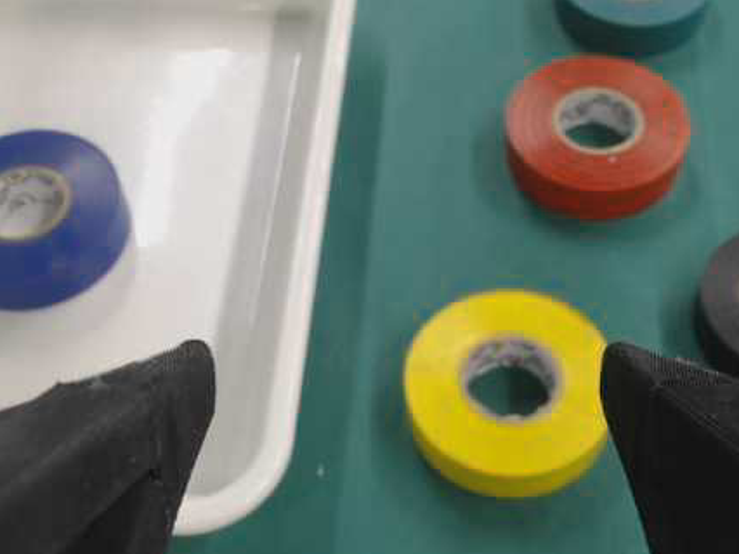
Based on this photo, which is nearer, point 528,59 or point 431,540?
point 431,540

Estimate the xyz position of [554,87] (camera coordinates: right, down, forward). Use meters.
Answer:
(0.078, -0.079, 0.465)

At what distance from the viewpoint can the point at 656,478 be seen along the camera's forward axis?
0.465 ft

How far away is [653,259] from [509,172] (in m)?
0.07

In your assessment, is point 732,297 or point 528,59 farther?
point 528,59

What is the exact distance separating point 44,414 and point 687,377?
0.08 meters

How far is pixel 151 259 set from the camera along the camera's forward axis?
17.45 inches

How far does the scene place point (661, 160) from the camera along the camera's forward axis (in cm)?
43.8

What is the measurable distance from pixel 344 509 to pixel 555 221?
0.15 meters

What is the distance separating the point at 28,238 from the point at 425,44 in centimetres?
19.9

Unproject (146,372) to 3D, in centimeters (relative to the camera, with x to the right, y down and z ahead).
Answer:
(-2.9, 1.2, 14.2)

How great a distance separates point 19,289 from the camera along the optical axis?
41.5 centimetres

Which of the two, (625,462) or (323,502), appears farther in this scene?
(323,502)

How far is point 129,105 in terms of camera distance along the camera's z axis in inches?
19.40

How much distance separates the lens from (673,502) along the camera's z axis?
137 millimetres

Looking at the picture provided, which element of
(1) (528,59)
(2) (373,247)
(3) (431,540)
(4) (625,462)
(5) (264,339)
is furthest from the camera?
(1) (528,59)

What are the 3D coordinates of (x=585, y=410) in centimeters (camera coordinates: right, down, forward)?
(7.4, 4.6, 37.6)

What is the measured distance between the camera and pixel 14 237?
1.400 feet

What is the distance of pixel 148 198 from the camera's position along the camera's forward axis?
461mm

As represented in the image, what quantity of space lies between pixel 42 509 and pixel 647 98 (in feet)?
1.30

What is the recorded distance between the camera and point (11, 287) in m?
0.41

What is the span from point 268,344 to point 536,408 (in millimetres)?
100

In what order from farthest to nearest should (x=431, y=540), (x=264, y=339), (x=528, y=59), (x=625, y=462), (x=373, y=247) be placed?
(x=528, y=59) → (x=373, y=247) → (x=264, y=339) → (x=431, y=540) → (x=625, y=462)
